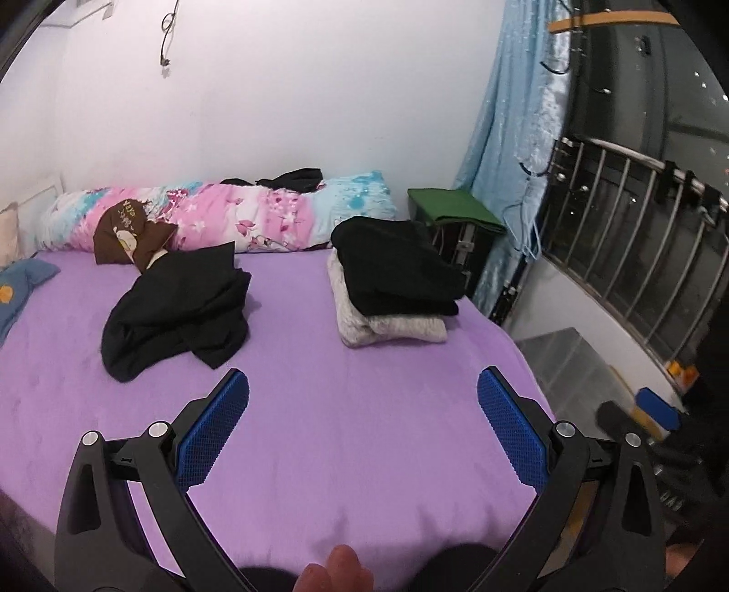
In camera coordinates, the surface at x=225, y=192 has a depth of 107.0 centimetres.
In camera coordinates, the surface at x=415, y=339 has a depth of 67.0 centimetres.
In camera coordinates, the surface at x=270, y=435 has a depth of 43.1 centimetres.
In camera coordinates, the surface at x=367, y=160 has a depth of 134.1 centimetres.
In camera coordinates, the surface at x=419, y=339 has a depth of 66.7 centimetres.
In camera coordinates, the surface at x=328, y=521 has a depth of 31.9 centimetres.
